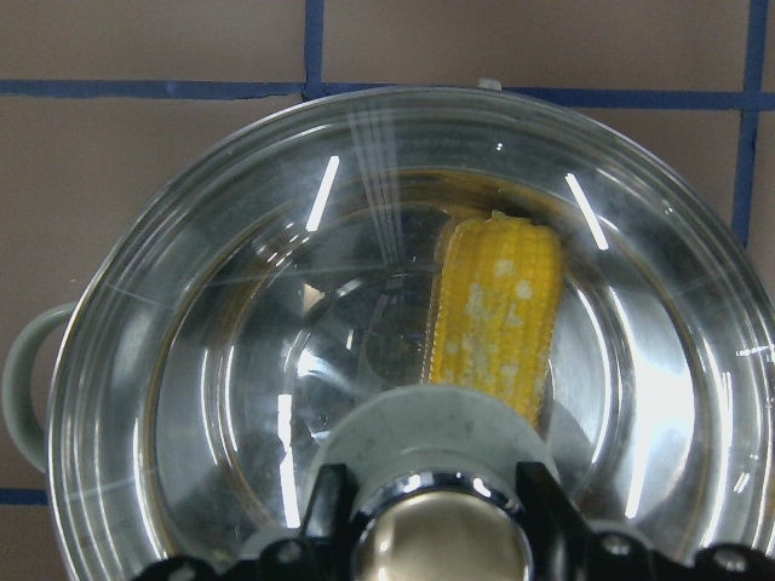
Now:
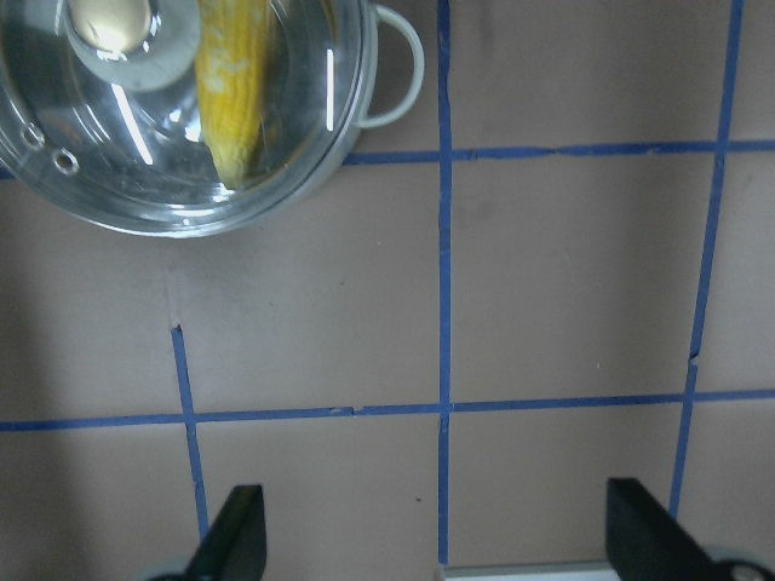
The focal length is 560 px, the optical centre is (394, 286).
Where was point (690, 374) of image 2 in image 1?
out of view
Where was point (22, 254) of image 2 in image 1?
out of view
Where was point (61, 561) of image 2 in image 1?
out of view
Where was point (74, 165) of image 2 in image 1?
out of view
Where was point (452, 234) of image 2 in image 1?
out of view
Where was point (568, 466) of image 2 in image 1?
out of view
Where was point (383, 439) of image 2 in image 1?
out of view
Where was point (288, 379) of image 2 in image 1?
out of view
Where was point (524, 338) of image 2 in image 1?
out of view
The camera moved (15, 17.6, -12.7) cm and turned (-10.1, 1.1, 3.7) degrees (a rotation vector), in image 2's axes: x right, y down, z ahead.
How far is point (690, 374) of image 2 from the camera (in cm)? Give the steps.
Match in image 1: out of view, so can't triangulate
Estimated depth ≈ 53.7 cm
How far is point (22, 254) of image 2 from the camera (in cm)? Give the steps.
Match in image 1: out of view, so can't triangulate
Estimated depth ≈ 49.5 cm
